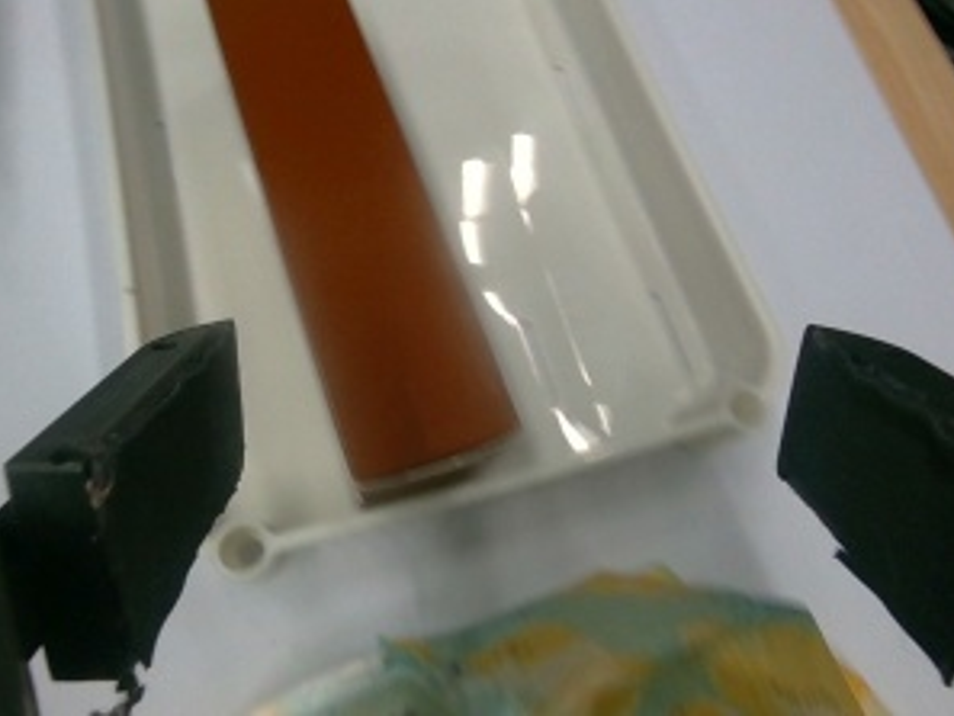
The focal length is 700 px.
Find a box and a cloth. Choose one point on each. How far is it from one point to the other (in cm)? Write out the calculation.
Box: pixel (358, 219), depth ≈ 20.9 cm
Cloth: pixel (583, 653), depth ≈ 15.3 cm
Gap in the image plane ≈ 11.8 cm
Depth gap = 20.9 - 15.3 = 5.6 cm
Straight-line distance = sqrt(gap in the image plane^2 + depth gap^2) = sqrt(11.8^2 + 5.6^2) = 13.1 cm
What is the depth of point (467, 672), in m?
0.17
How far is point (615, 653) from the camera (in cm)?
14.9
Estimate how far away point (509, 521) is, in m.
0.24
